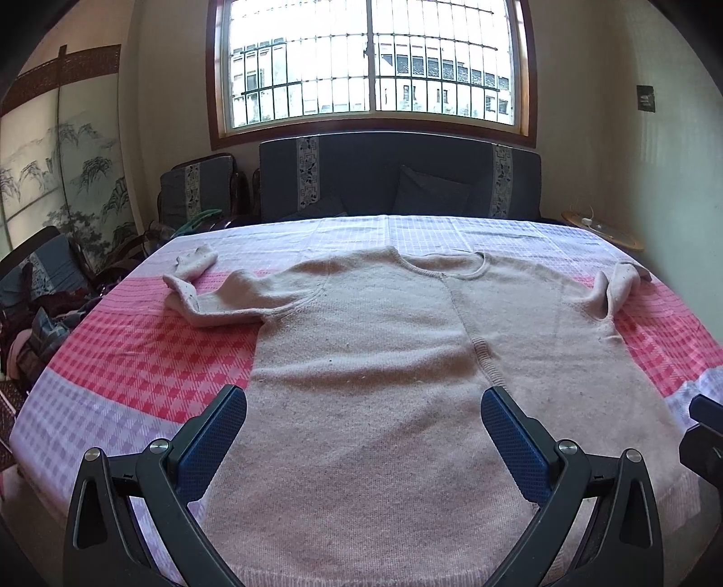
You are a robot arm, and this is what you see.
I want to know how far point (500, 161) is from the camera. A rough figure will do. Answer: That's 117 cm.
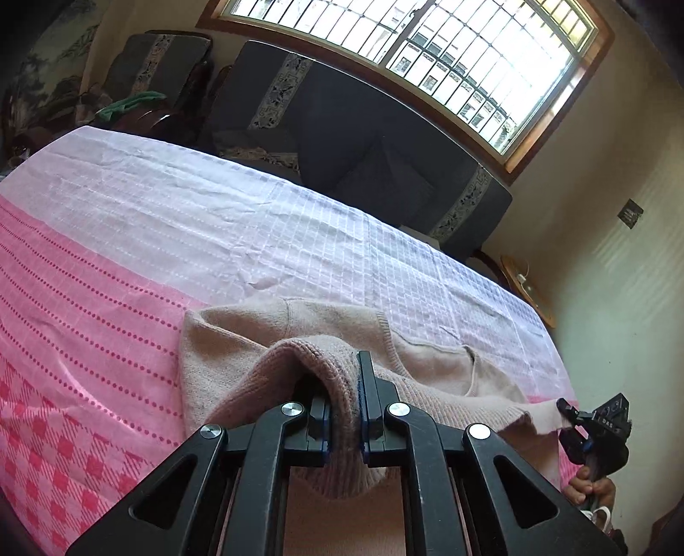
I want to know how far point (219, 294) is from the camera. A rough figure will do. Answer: That's 20 cm.
